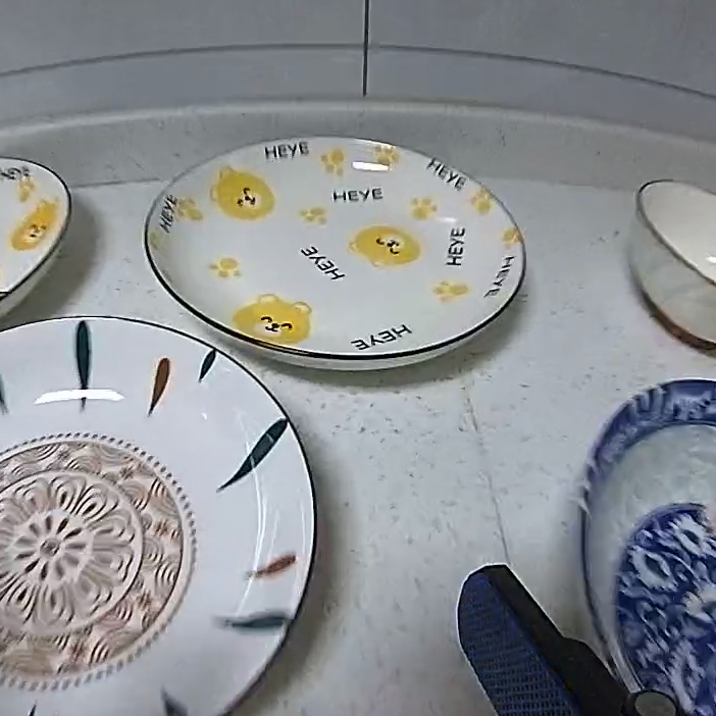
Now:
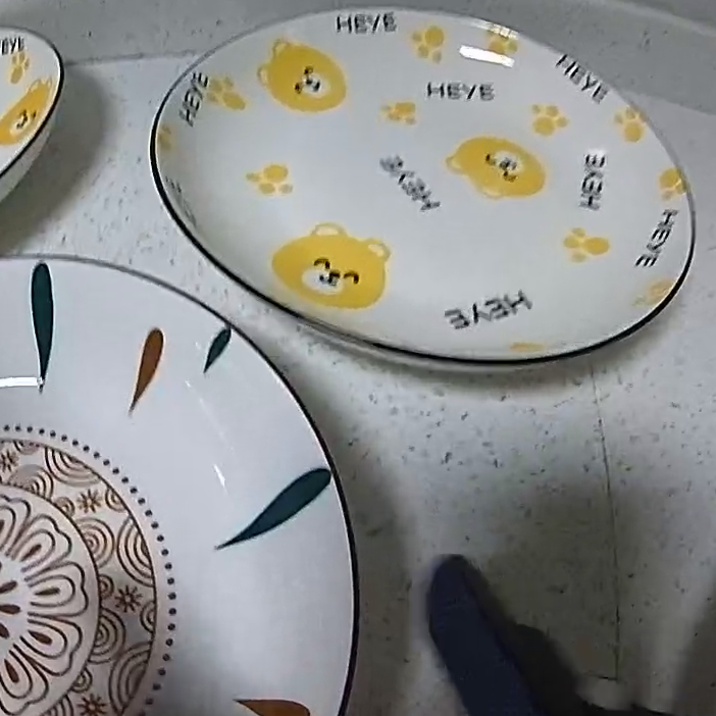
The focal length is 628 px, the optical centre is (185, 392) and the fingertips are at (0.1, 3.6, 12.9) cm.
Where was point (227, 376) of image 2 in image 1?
[215, 381]
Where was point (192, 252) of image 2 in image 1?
[182, 310]
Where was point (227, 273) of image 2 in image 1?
[207, 321]
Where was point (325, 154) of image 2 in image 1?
[262, 248]
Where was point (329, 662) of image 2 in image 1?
[302, 536]
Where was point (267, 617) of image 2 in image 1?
[258, 521]
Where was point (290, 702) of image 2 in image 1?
[278, 563]
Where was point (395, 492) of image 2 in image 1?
[330, 452]
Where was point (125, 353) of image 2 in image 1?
[143, 376]
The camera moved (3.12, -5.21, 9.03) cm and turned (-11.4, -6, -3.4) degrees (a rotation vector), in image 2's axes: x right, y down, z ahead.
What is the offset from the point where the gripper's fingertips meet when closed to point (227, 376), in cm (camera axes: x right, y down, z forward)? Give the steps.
Same point in image 1: (215, 381)
Lens distortion: small
Without the rotation = (215, 381) rotated by (11.4, 6, 3.4) degrees = (288, 257)
Disparity in y = 257 − 376 = -119 px
Pixels from centre = 257 − 392 = -135 px
Depth = (focal length × move down − pixels from centre × move ahead) / disparity = (628 × (-5.21) − (-135) × 9.03) / (-119) = (-3271.88 − (-1219.05)) / (-119) = -2052.83 / (-119) = 17.3 cm
Right of the camera = (x − centre x) × depth / focal length = (227 − 185) × 17.3 / 628 = 1.2 cm
Down from the camera = (y − centre y) × depth / focal length = (376 − 392) × 17.3 / 628 = -0.4 cm
Offset = (right, down, depth) − fingertips = (1.2, -0.4, 17.3) − (0.1, 3.6, 12.9) = (1.1, -4.0, 4.4) cm
Would closing now pinch that exact spot? no
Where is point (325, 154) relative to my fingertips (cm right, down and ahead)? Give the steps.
Same point in image 1: (262, 248)
Lens distortion: too large to triangulate
Estimated depth ≈ 24.8 cm
Right of the camera ≈ 5.9 cm
Down from the camera ≈ -10.1 cm
Offset = (right, down, depth) − fingertips = (5.9, -10.1, 24.8) − (0.1, 3.6, 12.9) = (5.8, -13.7, 11.9) cm
Would closing now pinch that exact spot? no
